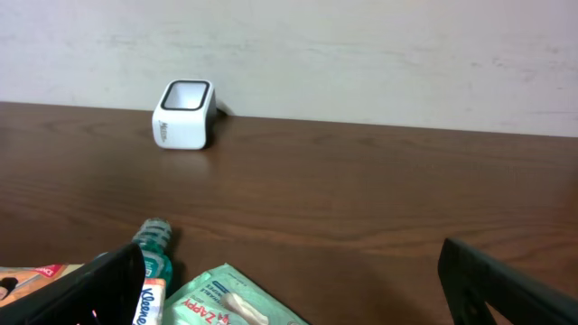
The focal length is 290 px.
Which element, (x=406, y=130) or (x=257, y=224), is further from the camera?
(x=406, y=130)

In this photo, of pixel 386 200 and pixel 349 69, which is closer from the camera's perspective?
pixel 386 200

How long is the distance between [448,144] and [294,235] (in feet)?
1.20

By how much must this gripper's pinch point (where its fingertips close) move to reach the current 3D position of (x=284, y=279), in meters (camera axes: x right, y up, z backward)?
(-0.002, -0.080, -0.189)

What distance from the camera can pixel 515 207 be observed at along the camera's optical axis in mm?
384

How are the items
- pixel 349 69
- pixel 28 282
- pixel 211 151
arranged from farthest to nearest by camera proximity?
pixel 349 69 → pixel 211 151 → pixel 28 282

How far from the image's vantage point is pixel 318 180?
0.43 m

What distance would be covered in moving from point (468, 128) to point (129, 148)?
0.63 m

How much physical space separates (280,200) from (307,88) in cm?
27.2

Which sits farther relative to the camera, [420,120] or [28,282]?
[420,120]

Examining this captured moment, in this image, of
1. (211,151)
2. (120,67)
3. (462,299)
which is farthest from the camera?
(120,67)

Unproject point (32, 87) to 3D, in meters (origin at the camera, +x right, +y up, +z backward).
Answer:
(-0.558, 0.163, -0.640)

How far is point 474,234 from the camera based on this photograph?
341 millimetres

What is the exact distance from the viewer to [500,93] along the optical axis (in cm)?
53.3

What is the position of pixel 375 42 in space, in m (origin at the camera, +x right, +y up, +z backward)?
(0.157, 0.209, -0.515)

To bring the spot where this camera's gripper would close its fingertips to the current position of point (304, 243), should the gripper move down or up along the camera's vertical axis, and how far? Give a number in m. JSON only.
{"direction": "down", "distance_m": 0.056}

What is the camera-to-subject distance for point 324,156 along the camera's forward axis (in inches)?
19.25

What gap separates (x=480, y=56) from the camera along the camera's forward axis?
506mm

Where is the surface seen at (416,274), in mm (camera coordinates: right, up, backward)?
(130, -114, -291)

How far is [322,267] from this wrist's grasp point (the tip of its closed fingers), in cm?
21.9

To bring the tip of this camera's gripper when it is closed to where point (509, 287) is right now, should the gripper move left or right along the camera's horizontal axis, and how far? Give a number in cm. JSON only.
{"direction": "right", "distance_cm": 5.0}

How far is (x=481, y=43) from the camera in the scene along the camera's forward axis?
19.51 inches

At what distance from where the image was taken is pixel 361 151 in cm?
50.7

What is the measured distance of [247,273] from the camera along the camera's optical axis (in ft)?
0.95

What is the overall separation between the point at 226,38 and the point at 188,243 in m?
0.39

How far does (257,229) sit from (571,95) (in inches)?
23.83

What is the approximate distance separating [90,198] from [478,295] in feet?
1.43
